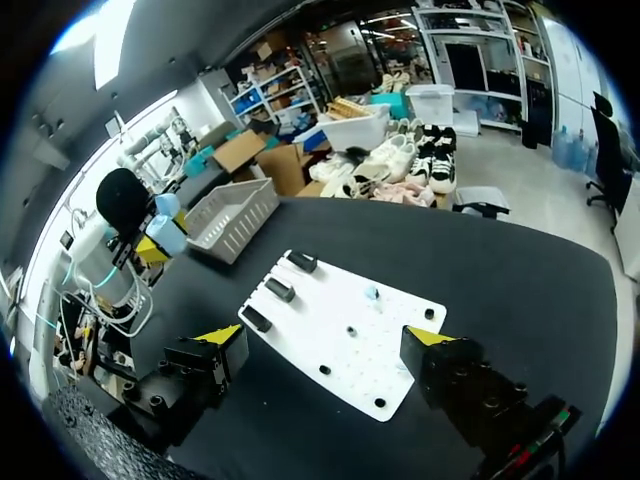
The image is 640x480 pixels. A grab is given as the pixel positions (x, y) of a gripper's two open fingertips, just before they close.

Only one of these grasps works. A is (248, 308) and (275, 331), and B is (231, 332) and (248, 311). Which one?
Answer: A

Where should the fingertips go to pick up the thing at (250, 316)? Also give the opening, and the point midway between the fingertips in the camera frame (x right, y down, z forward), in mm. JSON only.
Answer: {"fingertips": [[251, 330], [267, 310]], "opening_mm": 43, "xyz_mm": [-104, 112, 314]}

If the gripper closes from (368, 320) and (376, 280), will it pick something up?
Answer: Yes

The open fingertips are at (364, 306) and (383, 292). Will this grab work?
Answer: Yes

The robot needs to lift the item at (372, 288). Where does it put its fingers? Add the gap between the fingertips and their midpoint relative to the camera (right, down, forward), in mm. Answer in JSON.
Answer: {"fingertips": [[361, 304], [386, 294]], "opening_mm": 35, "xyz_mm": [65, 64, 268]}

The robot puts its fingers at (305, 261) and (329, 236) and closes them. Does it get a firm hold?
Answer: No

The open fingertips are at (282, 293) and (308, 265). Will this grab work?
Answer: No

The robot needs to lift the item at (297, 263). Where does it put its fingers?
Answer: [[297, 274], [311, 256]]

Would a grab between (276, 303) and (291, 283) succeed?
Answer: Yes

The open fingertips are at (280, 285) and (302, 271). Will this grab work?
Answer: No

